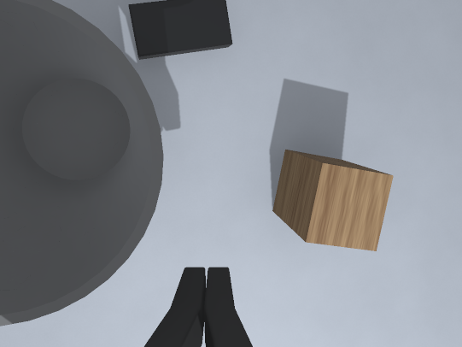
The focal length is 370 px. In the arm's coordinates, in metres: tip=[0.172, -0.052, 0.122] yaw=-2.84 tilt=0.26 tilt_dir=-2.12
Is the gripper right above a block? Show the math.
Block: pixel (332, 200)
Spot straight below the gripper: (188, 219)
Gap right in the picture ≈ 0.064 m
Gap up in the picture ≈ 0.022 m
Picture right, in the arm's axes = (cos(yaw), sin(yaw)) = (cos(-2.84), sin(-2.84)) = (-0.955, -0.297)
Picture up, in the arm's axes = (-sin(yaw), cos(yaw)) = (0.297, -0.955)
Move = gap right × picture right + gap up × picture up = 0.064 × (-0.955, -0.297) + 0.022 × (0.297, -0.955) = (-0.055, -0.040) m
Target = tip + move = (0.172, -0.052) + (-0.055, -0.040) = (0.117, -0.092) m
Distance to move = √((-0.055)² + (-0.040)²) = 0.068 m
Lined up (within 0.02 m)? 0.068 ≥ 0.02, so no
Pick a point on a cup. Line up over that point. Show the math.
Cup: pixel (0, 155)
Spot straight below the gripper: (188, 219)
Gap right in the picture ≈ -0.086 m
Gap up in the picture ≈ 0.046 m
Picture right, in the arm's axes = (cos(yaw), sin(yaw)) = (cos(-2.84), sin(-2.84)) = (-0.955, -0.297)
Picture up, in the arm's axes = (-sin(yaw), cos(yaw)) = (0.297, -0.955)
Move = gap right × picture right + gap up × picture up = -0.086 × (-0.955, -0.297) + 0.046 × (0.297, -0.955) = (0.096, -0.018) m
Target = tip + move = (0.172, -0.052) + (0.096, -0.018) = (0.268, -0.070) m
Distance to move = √(0.096² + (-0.018)²) = 0.098 m
Already lined up (within 0.02 m)? 0.098 ≥ 0.02, so no
